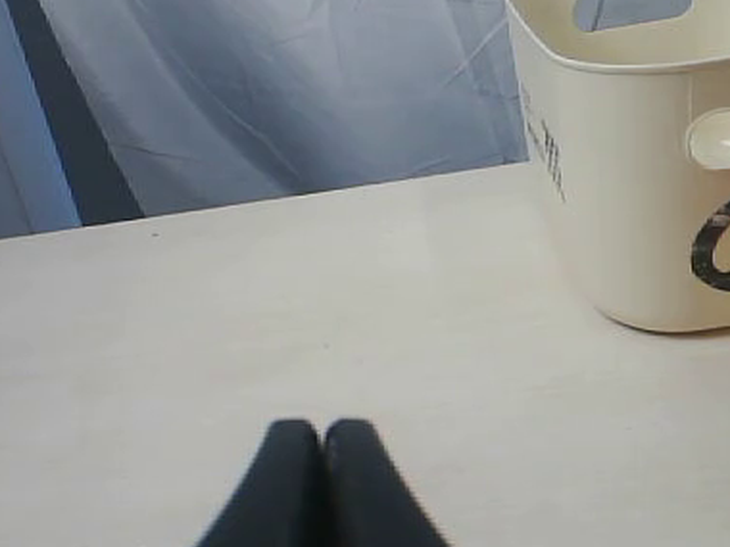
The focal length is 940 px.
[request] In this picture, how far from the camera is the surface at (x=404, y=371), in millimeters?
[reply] It's about 490 mm away.
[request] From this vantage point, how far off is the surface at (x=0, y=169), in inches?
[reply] It's about 44 in away.
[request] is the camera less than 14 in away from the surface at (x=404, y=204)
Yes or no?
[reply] No.
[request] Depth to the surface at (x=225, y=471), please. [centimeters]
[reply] Somewhere near 44 cm.
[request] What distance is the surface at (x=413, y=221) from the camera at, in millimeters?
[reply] 641 mm, roughly.
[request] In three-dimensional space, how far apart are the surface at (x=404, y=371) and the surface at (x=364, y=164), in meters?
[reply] Approximately 0.44 m.
